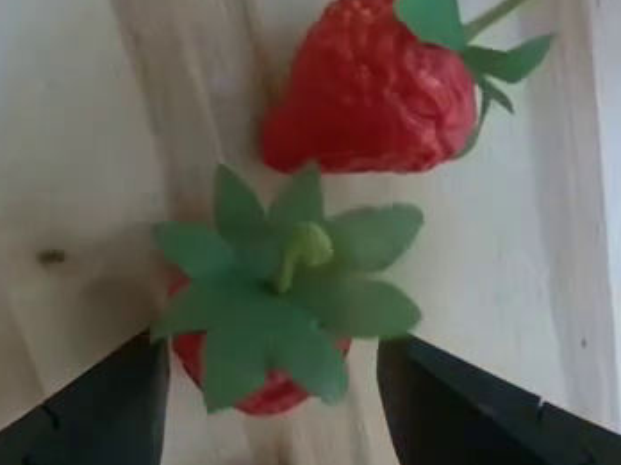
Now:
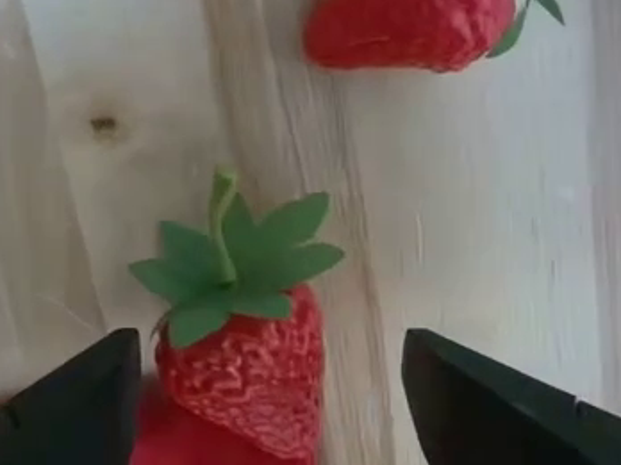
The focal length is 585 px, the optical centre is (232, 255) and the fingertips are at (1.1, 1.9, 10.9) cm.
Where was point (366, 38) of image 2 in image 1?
[332, 153]
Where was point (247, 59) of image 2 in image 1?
[199, 168]
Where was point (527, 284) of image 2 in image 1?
[495, 348]
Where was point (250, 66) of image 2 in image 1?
[205, 177]
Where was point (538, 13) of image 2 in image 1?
[493, 112]
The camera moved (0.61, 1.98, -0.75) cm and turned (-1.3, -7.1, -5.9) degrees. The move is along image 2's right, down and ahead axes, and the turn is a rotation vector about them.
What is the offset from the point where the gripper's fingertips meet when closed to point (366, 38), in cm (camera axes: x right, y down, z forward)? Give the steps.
Same point in image 1: (332, 153)
Lens distortion: small
Corrected for the turn = (332, 153) rotated by (1.3, 7.1, 5.9) degrees = (420, 151)
Shift in y = 151 − 38 = 113 px
Pixels from centre = 151 − 255 = -104 px
Depth = (focal length × move down − pixels from centre × move ahead) / shift = (585 × 1.98 − (-104) × (-0.75)) / 113 = (1158.3 − 78) / 113 = 1080.3 / 113 = 9.6 cm
Right of the camera = (x − centre x) × depth / focal length = (366 − 232) × 9.6 / 585 = 2.2 cm
Down from the camera = (y − centre y) × depth / focal length = (38 − 255) × 9.6 / 585 = -3.6 cm
Offset = (right, down, depth) − fingertips = (2.2, -3.6, 9.6) − (1.1, 1.9, 10.9) = (1.1, -5.5, -1.3) cm
Would closing now pinch that exact spot? no
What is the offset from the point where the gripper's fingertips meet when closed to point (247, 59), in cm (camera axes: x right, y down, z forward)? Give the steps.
Same point in image 1: (199, 168)
Lens distortion: small
Corrected for the turn = (199, 168) rotated by (1.3, 7.1, 5.9) degrees = (281, 155)
Shift in y = 155 − 59 = 96 px
Pixels from centre = 155 − 255 = -100 px
Depth = (focal length × move down − pixels from centre × move ahead) / shift = (585 × 1.98 − (-100) × (-0.75)) / 96 = (1158.3 − 75) / 96 = 1083.3 / 96 = 11.3 cm
Right of the camera = (x − centre x) × depth / focal length = (247 − 232) × 11.3 / 585 = 0.3 cm
Down from the camera = (y − centre y) × depth / focal length = (59 − 255) × 11.3 / 585 = -3.8 cm
Offset = (right, down, depth) − fingertips = (0.3, -3.8, 11.3) − (1.1, 1.9, 10.9) = (-0.8, -5.7, 0.4) cm
Would closing now pinch that exact spot? no
